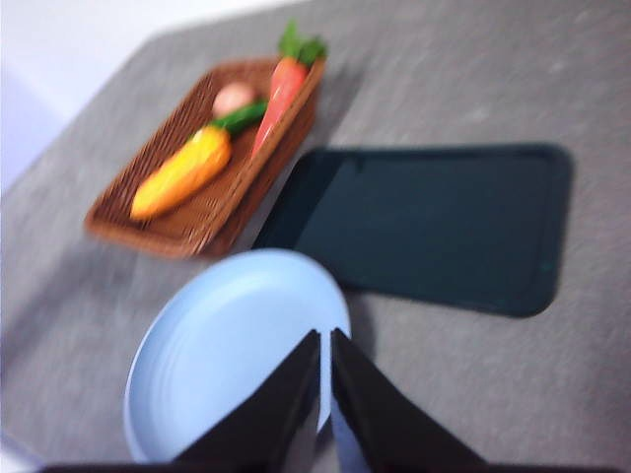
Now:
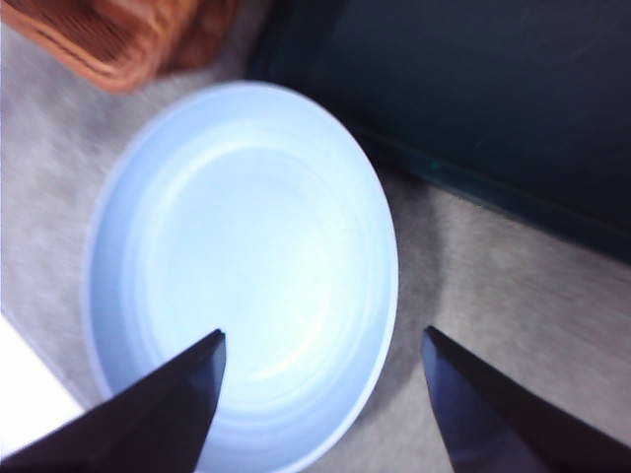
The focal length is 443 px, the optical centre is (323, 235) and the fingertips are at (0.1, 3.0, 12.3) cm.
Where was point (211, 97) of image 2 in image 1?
[234, 258]
